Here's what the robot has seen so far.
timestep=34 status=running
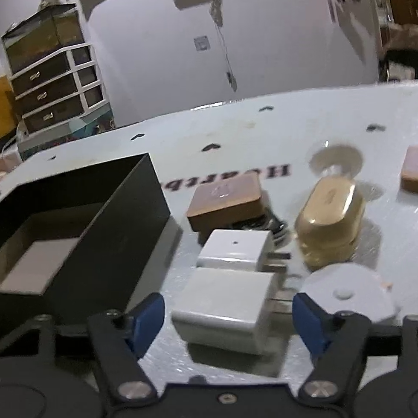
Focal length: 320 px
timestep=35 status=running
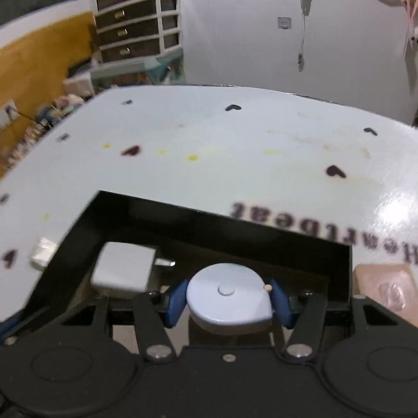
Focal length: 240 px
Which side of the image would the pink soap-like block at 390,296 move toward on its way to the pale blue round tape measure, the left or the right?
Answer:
left
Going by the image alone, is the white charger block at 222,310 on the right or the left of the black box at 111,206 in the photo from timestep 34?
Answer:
right
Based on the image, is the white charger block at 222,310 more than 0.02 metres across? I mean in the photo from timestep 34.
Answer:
yes
